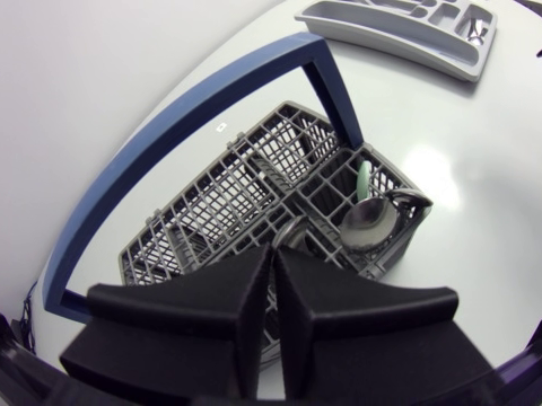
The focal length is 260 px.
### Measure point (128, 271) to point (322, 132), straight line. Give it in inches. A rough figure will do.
8 inches

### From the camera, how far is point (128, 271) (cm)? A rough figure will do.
20 centimeters

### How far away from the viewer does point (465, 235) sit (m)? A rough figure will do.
0.21 meters

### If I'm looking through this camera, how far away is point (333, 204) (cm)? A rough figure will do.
17 centimeters

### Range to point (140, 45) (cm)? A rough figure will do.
45 centimeters

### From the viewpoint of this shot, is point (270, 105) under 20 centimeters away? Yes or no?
no

